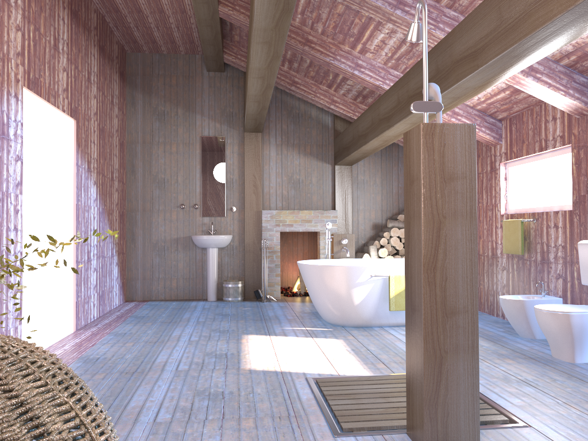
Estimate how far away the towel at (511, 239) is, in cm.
531.2
